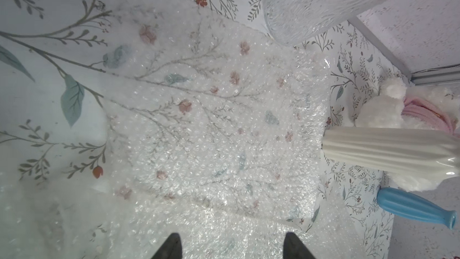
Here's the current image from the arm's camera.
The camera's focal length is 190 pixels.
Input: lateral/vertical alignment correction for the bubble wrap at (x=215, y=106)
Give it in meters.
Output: left 0.023, then up 0.017
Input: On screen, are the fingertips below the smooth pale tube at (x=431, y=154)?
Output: yes
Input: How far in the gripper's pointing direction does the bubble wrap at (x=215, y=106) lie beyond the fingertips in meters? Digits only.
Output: 0.150
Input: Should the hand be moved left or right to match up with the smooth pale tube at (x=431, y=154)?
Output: right
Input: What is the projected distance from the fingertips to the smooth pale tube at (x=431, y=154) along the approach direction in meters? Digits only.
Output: 0.126
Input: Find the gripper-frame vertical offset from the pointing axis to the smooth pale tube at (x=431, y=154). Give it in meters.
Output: down 0.030
